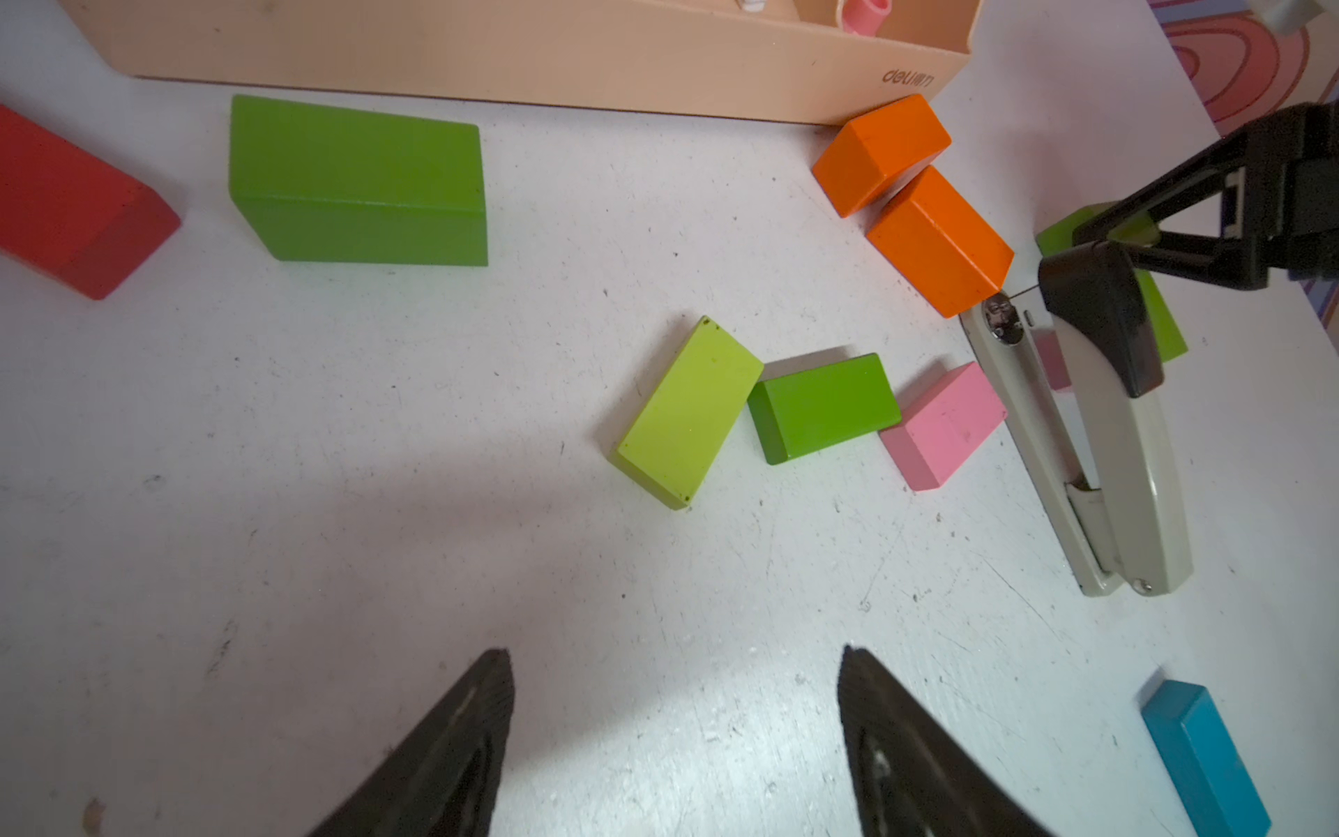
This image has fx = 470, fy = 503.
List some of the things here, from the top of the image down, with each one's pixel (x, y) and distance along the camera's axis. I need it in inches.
beige box: [790, 61], 7.6 in
orange block: [876, 153], 8.1 in
green block: [314, 183], 4.8 in
lime green block: [1141, 229], 9.9 in
orange block: [932, 235], 8.4 in
pink block: [1046, 342], 8.7 in
green block: [798, 414], 6.9 in
pink block: [934, 438], 7.7 in
green block: [670, 448], 6.1 in
blue block: [1217, 792], 7.9 in

